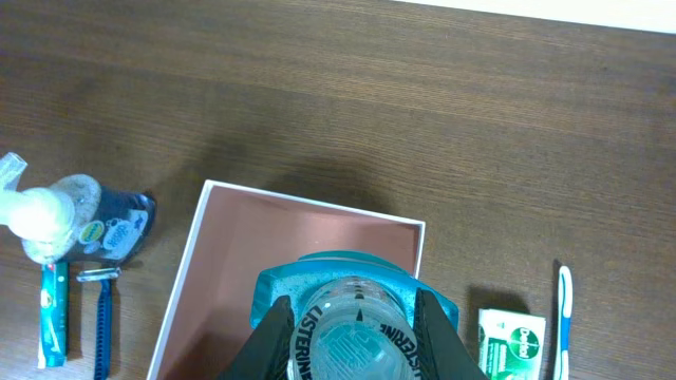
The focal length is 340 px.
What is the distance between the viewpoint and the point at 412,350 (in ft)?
0.216

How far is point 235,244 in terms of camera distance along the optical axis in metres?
0.382

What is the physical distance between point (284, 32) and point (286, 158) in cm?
17.6

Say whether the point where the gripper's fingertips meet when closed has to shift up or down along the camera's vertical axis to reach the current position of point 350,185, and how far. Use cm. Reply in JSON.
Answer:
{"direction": "up", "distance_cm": 3.9}

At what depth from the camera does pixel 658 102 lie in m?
0.392

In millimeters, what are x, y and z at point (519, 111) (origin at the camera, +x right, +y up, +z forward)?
(216, 91, 399)

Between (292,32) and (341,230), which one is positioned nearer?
(341,230)

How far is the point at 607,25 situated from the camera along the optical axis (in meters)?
0.419

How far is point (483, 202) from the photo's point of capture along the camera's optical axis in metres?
0.375

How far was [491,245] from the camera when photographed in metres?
0.363

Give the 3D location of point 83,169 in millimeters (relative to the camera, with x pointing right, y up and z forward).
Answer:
(-309, 24, 418)

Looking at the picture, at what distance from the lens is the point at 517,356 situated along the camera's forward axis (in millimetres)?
310

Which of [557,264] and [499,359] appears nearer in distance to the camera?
[499,359]

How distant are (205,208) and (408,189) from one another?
0.701ft

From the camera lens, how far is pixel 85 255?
323 mm

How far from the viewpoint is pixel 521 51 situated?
1.369 ft

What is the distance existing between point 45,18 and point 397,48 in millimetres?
492

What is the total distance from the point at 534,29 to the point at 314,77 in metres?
0.282

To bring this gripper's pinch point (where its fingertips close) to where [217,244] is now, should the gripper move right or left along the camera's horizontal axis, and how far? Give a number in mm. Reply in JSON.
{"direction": "left", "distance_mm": 118}

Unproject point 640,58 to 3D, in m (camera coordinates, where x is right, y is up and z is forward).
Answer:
(0.366, 0.156, 0.406)

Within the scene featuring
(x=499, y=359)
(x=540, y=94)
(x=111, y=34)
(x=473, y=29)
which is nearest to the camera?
(x=499, y=359)

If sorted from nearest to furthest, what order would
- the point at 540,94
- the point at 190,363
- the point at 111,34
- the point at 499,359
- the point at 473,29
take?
the point at 499,359 < the point at 190,363 < the point at 540,94 < the point at 473,29 < the point at 111,34

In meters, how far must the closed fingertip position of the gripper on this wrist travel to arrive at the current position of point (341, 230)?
0.281

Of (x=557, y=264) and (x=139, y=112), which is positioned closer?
(x=557, y=264)

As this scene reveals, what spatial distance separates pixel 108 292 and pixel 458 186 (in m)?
0.406

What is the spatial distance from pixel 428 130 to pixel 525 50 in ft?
0.533

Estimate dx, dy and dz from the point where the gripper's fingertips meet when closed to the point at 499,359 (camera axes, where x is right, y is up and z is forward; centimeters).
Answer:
(15.0, -12.1, 21.6)
